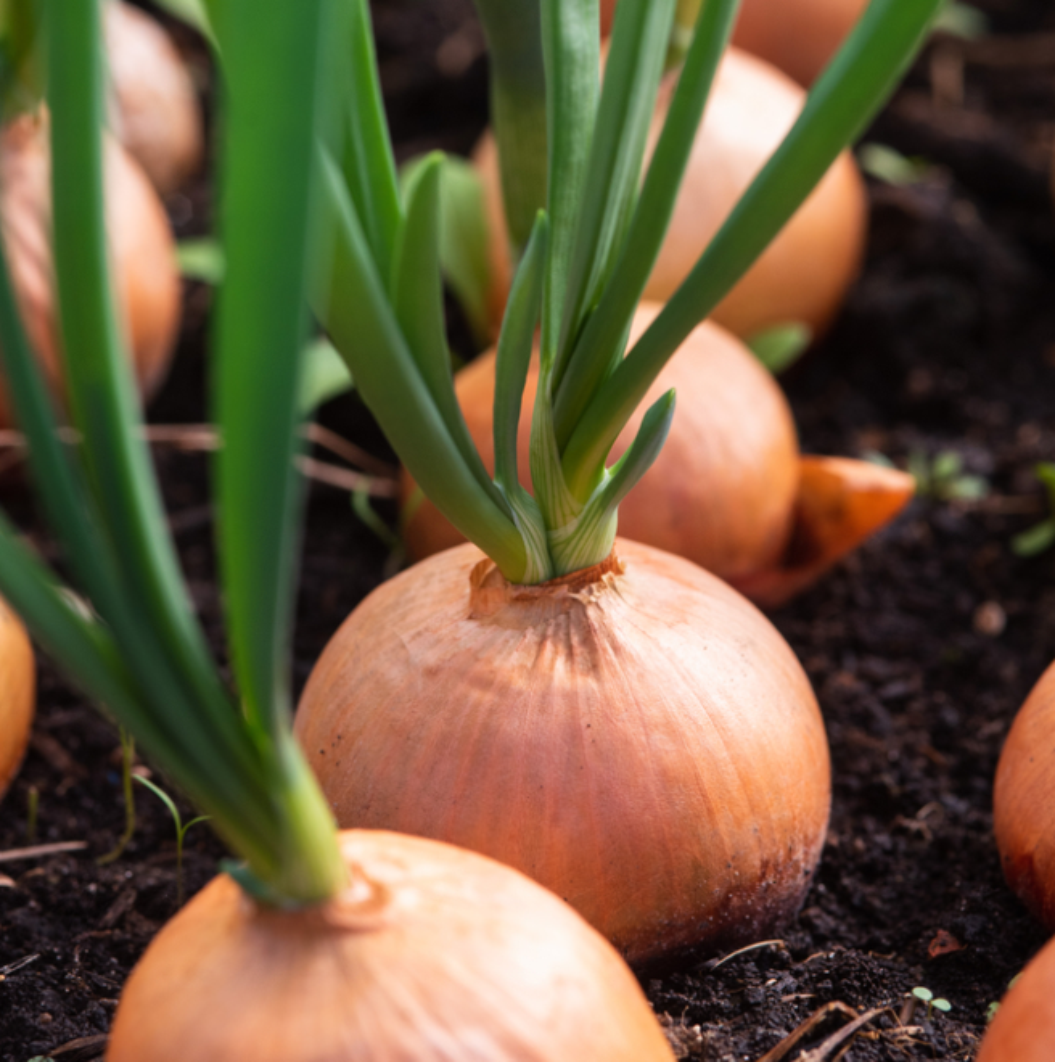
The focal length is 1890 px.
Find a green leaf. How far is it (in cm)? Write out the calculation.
Location: (401, 378)
Edge pixels: (320, 150), (510, 578)
Span in the image = √((510 − 320)² + (578 − 150)²) = 468 px
Actual span ≈ 5.9 cm
Depth = focal length × actual span / span in the image = 1890 × 5.9 / 468 = 23.8 cm
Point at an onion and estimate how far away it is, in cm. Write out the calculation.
Location: (586, 737)
Edge pixels: (325, 655), (827, 819)
Span in the image = √((827 − 325)² + (819 − 655)²) = 528 px
Actual span ≈ 7.4 cm
Depth = focal length × actual span / span in the image = 1890 × 7.4 / 528 = 26.5 cm
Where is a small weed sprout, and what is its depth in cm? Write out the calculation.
Location: (127, 798)
Edge pixels: (118, 858), (131, 734)
Span in the image = √((131 − 118)² + (858 − 734)²) = 125 px
Actual span ≈ 1.9 cm
Depth = focal length × actual span / span in the image = 1890 × 1.9 / 125 = 28.7 cm
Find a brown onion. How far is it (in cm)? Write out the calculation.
Location: (386, 972)
Edge pixels: (131, 977), (628, 972)
Span in the image = √((628 − 131)² + (977 − 972)²) = 497 px
Actual span ≈ 5.7 cm
Depth = focal length × actual span / span in the image = 1890 × 5.7 / 497 = 21.7 cm
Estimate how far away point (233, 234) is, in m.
0.19
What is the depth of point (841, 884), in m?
0.30
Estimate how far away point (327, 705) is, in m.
0.28
